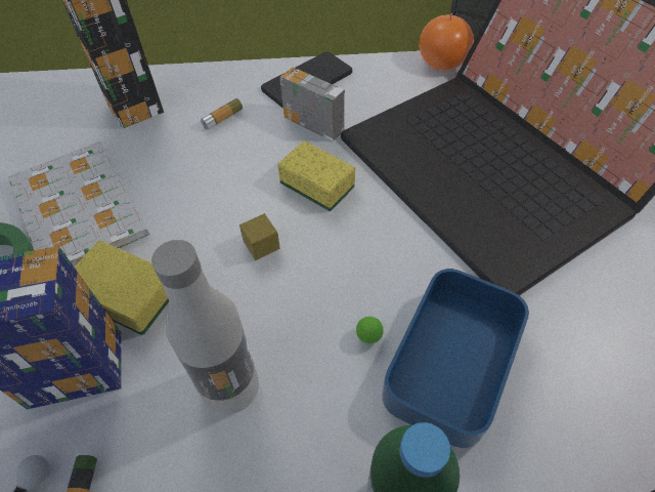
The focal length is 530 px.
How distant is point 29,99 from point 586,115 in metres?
0.816

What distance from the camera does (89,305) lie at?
1.642 feet

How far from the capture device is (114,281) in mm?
584

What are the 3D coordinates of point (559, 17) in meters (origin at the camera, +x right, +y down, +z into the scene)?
(0.303, -0.297, 0.691)

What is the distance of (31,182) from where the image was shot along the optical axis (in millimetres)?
704

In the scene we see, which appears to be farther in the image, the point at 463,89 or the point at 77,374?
the point at 463,89

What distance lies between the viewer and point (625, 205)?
66.5 cm

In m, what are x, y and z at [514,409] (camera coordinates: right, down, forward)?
(0.186, 0.163, 0.528)

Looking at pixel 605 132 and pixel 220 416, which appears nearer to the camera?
pixel 220 416

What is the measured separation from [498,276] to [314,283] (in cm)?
21.2

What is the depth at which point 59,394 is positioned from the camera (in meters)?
0.525

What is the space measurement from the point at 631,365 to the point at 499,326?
137 millimetres

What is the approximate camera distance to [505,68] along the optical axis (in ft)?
2.492

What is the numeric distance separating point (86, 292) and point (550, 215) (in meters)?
0.533

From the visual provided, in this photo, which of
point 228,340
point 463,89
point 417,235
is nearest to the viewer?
point 228,340

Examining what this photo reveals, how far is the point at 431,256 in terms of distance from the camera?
638mm

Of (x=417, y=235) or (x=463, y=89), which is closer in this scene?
(x=417, y=235)

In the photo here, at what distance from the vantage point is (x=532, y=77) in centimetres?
73.1

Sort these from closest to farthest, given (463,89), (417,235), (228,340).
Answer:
(228,340)
(417,235)
(463,89)

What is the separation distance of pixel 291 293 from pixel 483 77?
17.60 inches

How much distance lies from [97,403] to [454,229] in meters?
0.443

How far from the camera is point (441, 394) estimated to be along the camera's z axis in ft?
1.755

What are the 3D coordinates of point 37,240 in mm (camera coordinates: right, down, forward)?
(-354, -7, 647)
